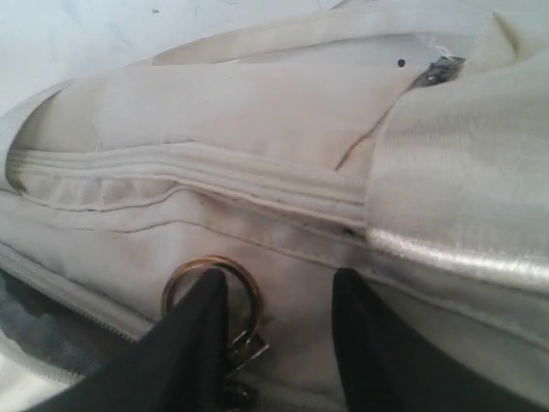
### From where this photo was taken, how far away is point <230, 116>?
It's roughly 15 cm from the lens.

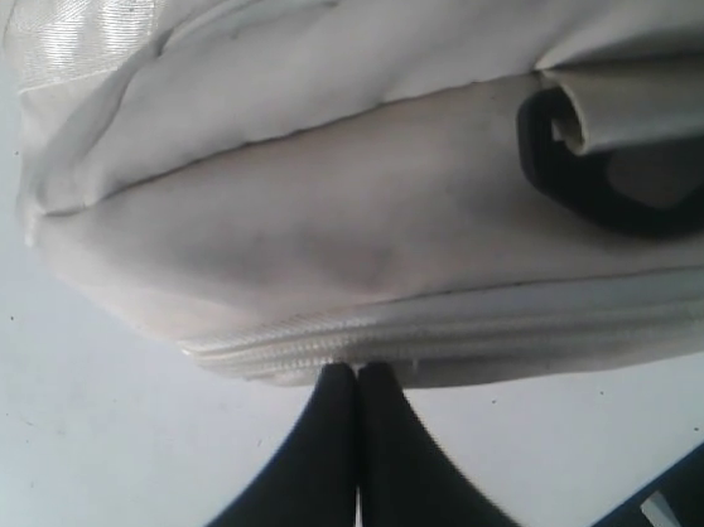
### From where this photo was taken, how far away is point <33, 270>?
It's roughly 31 cm from the lens.

